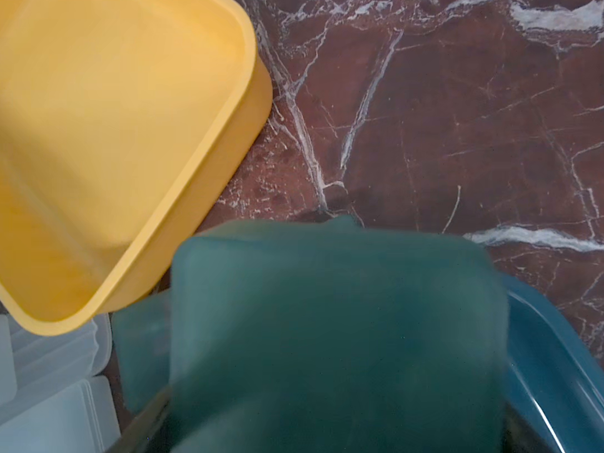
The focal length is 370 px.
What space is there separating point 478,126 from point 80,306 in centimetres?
31.2

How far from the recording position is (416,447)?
7.0cm

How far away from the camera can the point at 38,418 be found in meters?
0.32

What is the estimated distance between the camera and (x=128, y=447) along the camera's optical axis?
79mm

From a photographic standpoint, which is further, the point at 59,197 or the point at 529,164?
the point at 59,197

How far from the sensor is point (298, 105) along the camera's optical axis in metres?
0.30

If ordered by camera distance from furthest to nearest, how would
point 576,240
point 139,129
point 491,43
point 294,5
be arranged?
point 139,129
point 294,5
point 491,43
point 576,240

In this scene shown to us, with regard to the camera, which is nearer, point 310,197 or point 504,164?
point 504,164

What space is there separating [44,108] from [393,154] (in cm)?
35.3

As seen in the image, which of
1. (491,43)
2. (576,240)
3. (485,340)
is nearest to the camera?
(485,340)

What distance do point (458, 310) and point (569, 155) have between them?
233 millimetres

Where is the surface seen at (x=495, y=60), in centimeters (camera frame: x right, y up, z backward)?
(14.2, 11.4, -25.7)

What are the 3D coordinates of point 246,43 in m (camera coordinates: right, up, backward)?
(-0.036, 0.113, -0.238)

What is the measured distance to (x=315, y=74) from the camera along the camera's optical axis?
30.1 cm

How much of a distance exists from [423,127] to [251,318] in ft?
0.77

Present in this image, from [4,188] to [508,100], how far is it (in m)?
0.44

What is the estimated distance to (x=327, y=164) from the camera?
288 mm

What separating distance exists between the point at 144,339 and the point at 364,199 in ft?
0.61

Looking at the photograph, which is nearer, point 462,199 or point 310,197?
point 462,199

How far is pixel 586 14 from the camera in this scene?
240 mm

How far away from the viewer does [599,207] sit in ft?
0.74

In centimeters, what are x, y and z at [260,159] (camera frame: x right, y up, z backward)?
(-3.3, 5.3, -30.7)

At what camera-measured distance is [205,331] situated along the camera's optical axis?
0.08 m
